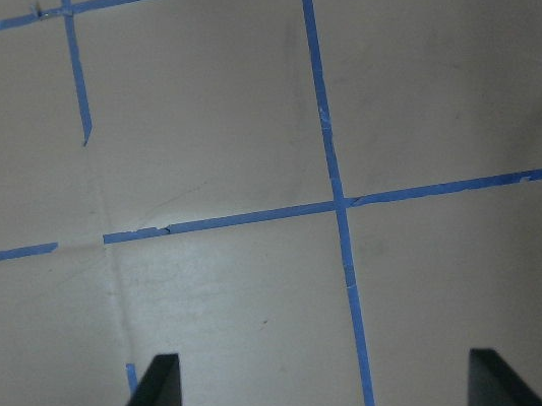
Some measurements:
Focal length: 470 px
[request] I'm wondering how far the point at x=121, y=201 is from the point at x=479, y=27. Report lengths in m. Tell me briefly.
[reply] About 0.394 metres.
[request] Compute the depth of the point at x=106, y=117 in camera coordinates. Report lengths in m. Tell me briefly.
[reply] 0.492 metres from the camera.
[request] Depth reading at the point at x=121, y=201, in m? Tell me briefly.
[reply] Depth: 0.499 metres.
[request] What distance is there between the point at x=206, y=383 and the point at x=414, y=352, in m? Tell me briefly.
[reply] Around 0.218 metres.
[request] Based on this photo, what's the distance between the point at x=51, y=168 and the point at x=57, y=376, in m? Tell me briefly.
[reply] Close to 0.227 metres.
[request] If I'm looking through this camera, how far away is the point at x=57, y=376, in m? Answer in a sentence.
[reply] It's 0.530 metres away.
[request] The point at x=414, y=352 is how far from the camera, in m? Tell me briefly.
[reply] Close to 0.475 metres.
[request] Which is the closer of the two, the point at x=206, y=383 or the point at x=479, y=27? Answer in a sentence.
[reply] Pretty sure it's the point at x=479, y=27.
